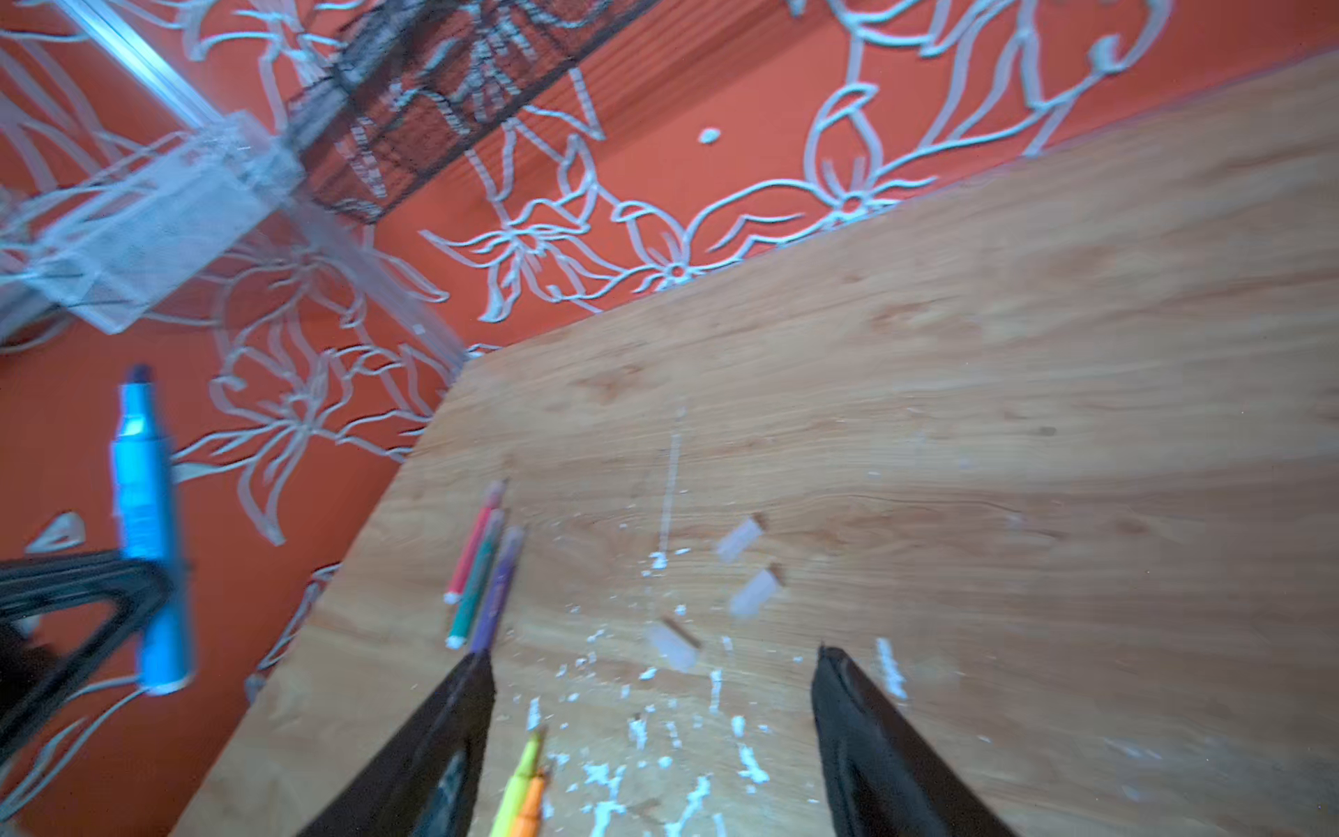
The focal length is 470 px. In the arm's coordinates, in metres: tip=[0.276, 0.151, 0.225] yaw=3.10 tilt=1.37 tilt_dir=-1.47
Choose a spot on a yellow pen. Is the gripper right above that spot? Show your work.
Yellow pen: at (513, 797)
Where the gripper would land: below the picture
Error right in the picture ~ -0.234 m
Error up in the picture ~ 0.038 m
Picture right, in the arm's axes = (cos(yaw), sin(yaw)) = (cos(3.10), sin(3.10)) = (-0.999, 0.042)
Picture up, in the arm's axes = (-sin(yaw), cos(yaw)) = (-0.042, -0.999)
Move = error right * picture right + error up * picture up = -0.234 * (-0.999, 0.042) + 0.038 * (-0.042, -0.999) = (0.232, -0.048) m
Goal = tip + move = (0.276, 0.151) + (0.232, -0.048) = (0.508, 0.103) m
Length of the move = sqrt(0.232**2 + (-0.048)**2) = 0.237 m
Lined up (within 0.02 m)? 0.237 >= 0.02, so no
